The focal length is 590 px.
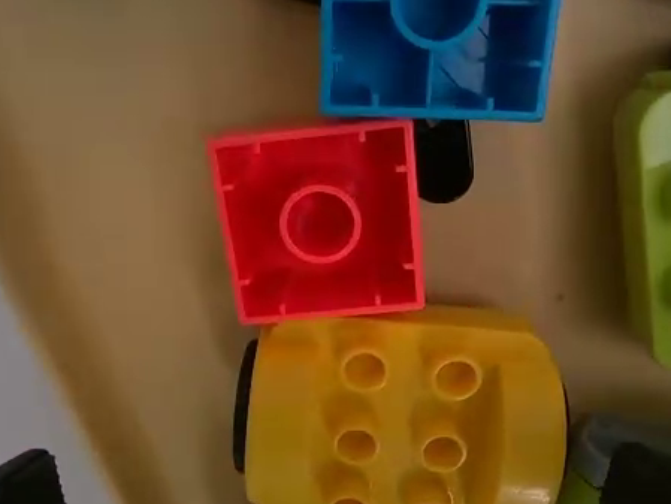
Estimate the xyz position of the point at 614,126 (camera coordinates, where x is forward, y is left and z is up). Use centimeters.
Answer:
(10.2, -4.8, 2.2)

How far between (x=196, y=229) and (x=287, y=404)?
1.65 inches

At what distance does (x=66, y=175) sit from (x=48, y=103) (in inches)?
0.57

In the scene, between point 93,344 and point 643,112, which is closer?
point 643,112

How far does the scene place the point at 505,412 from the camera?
10.2cm

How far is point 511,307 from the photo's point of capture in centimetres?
12.5

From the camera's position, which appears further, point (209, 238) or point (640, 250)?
point (209, 238)

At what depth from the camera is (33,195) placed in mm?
122

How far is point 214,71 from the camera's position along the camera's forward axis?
11.2 cm

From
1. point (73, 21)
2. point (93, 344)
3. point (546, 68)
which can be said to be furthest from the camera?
point (93, 344)

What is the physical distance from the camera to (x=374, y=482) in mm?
114

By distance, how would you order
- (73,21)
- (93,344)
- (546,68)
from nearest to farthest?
(546,68), (73,21), (93,344)

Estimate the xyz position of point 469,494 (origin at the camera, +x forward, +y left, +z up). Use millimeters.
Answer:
(111, -26, -47)

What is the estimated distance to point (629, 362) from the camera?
0.420 feet

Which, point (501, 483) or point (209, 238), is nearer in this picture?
point (501, 483)

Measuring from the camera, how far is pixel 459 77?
93 mm

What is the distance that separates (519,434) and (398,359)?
0.081 ft

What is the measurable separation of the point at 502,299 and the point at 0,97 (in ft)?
0.362

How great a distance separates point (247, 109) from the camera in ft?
0.375

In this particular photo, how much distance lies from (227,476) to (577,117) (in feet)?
0.378

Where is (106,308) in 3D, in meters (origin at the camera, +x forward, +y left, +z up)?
(0.130, 0.051, -0.013)

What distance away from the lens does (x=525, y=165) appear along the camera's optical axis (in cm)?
11.5

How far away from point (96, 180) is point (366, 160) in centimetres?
5.9
